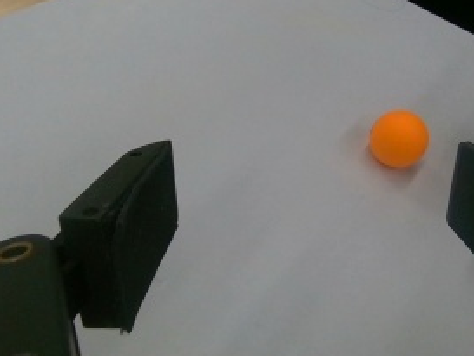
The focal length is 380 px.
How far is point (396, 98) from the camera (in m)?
0.323
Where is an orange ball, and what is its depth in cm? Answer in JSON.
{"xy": [400, 138], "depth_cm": 25.0}
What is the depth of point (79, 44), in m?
0.296
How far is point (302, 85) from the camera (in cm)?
31.2
